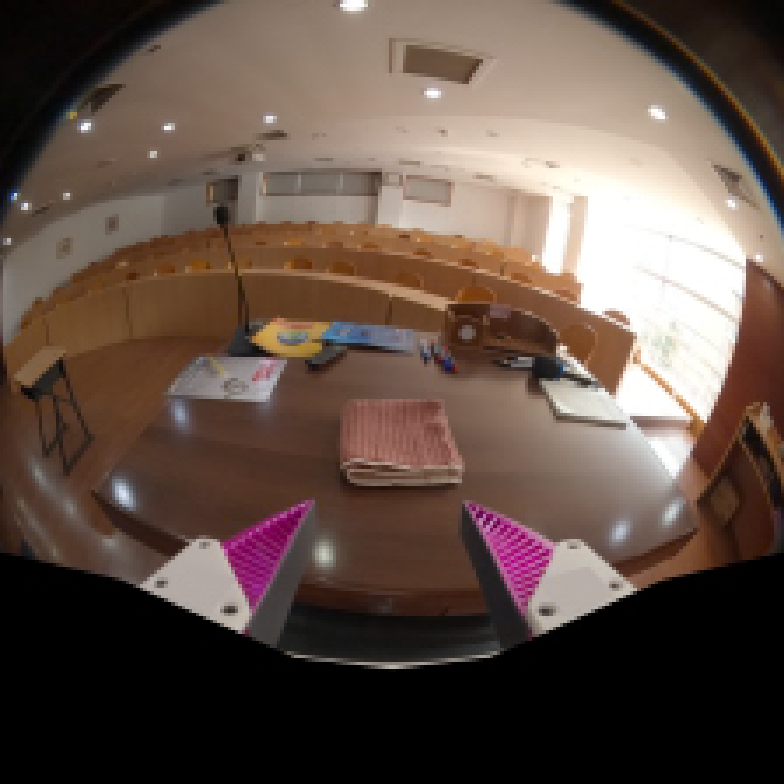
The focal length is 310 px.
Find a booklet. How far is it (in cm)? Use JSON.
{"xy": [243, 379], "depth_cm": 66.8}
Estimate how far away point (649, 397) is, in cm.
295.5
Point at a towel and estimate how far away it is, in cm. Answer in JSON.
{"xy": [383, 442], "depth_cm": 49.3}
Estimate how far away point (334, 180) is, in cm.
594.3
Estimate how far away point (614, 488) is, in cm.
46.8
